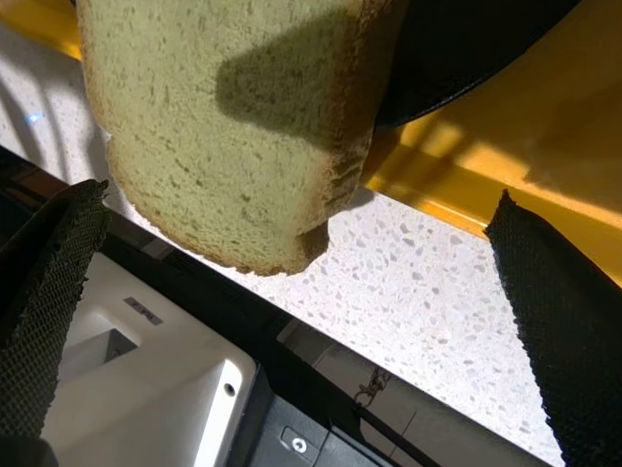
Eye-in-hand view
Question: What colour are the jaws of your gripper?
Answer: The gripper's jaws are black.

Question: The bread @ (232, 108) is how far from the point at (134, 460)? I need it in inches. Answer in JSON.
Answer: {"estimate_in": 11.4}

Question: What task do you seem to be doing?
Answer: I seem to be handling a slice of bread, either about to pick it up or having just let it go.

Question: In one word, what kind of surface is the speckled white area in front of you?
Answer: Countertop

